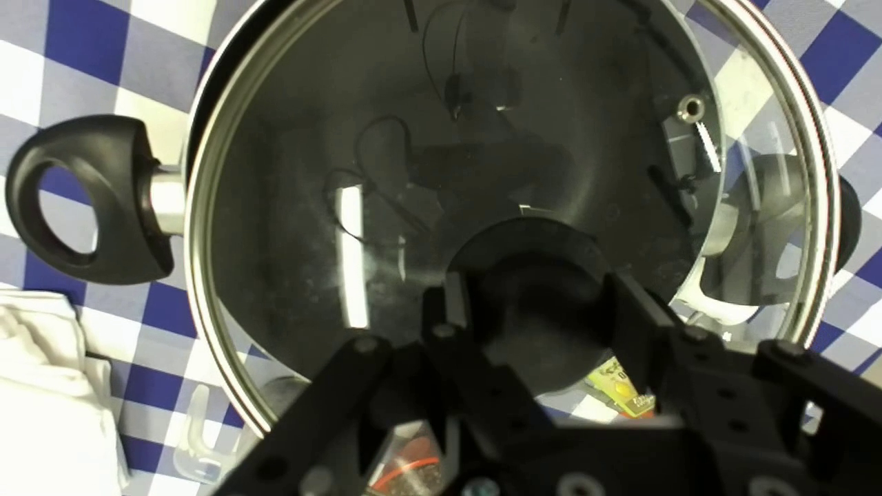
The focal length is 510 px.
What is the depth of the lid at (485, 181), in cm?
18.5
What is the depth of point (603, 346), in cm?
15.6
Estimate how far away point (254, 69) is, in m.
0.17
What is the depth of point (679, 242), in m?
0.20
